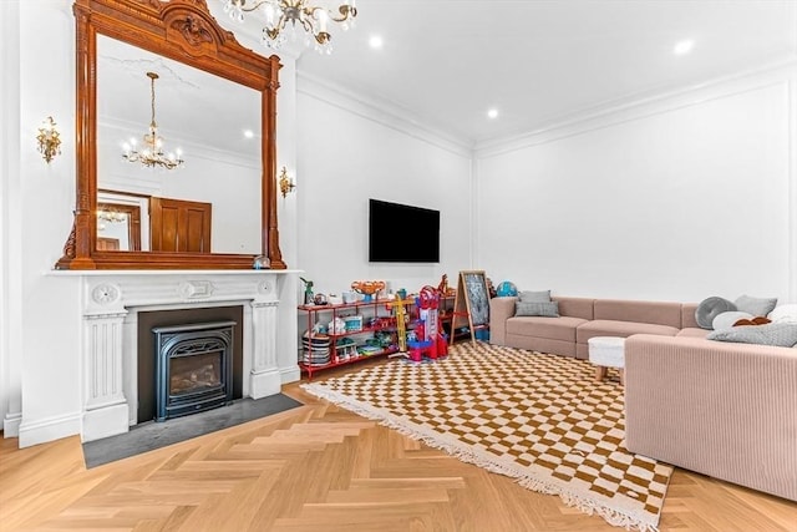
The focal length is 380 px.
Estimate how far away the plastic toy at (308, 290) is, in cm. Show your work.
Edges: (303, 276), (307, 304)
Real span ≈ 29.9 cm
Apparent span = sqrt((307 - 303)^2 + (304 - 276)^2) = 28 px
Depth = focal length * real span / apparent span = 380 * 29.9 / 28 = 405.8 cm
